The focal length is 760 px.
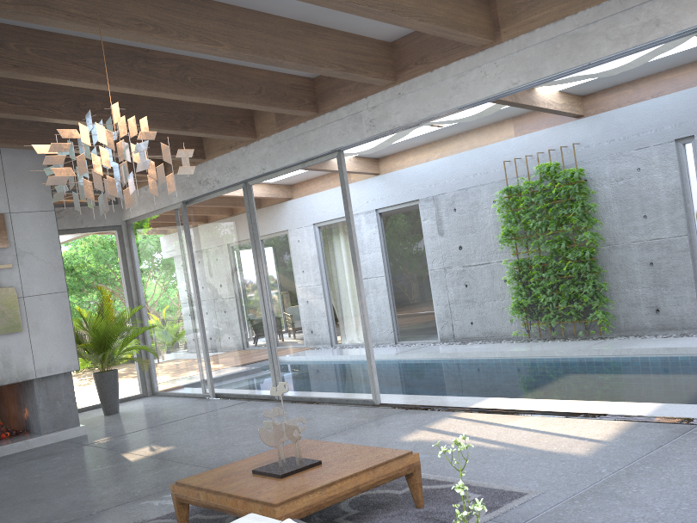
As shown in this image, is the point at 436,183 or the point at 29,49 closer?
the point at 29,49

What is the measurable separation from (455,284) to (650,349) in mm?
4044

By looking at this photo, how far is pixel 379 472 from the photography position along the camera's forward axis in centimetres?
424

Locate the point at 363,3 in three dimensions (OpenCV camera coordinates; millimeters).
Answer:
(106, -1788, 5341)

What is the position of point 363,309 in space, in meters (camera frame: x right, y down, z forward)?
(0.16, 0.51, 8.08)

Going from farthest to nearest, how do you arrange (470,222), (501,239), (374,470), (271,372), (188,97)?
1. (470,222)
2. (501,239)
3. (271,372)
4. (188,97)
5. (374,470)

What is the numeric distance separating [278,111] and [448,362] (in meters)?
4.84

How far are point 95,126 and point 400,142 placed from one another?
9.00m

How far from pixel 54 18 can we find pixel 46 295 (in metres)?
4.61

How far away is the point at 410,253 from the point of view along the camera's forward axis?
13.4 meters

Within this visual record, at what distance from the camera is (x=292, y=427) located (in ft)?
14.6

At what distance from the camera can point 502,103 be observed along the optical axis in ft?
31.4

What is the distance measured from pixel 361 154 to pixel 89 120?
8.70 metres

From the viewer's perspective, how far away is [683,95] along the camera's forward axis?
942 centimetres

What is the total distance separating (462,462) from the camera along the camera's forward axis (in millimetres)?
5333

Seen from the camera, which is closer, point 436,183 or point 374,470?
point 374,470

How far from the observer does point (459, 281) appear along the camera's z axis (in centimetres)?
1248

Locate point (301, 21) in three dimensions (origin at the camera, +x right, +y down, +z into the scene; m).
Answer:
(-0.39, -2.01, 6.50)

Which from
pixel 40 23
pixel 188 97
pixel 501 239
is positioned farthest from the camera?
pixel 501 239

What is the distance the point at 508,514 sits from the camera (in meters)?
4.13

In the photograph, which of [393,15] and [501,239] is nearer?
[393,15]

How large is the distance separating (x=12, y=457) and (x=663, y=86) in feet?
29.3

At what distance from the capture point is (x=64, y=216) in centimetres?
1133
